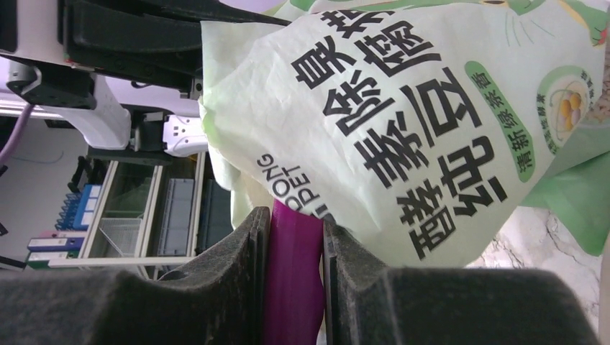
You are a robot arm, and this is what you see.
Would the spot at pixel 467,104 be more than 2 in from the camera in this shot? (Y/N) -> Y
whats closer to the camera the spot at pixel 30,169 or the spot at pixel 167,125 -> spot at pixel 167,125
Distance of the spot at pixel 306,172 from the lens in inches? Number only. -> 4.5
